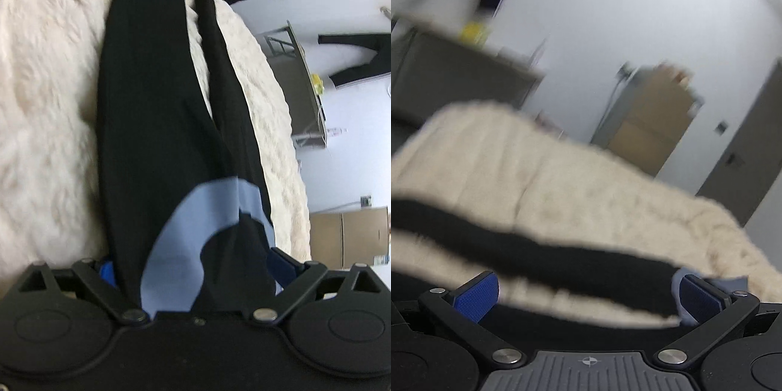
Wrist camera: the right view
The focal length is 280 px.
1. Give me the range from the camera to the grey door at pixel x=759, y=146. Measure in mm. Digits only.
2176
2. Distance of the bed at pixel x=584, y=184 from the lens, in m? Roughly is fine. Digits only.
0.76
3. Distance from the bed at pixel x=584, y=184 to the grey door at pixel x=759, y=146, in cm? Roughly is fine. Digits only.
216
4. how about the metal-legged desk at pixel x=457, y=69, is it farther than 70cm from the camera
yep
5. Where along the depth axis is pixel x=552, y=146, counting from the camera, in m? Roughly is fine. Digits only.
0.98
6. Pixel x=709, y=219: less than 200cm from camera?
yep
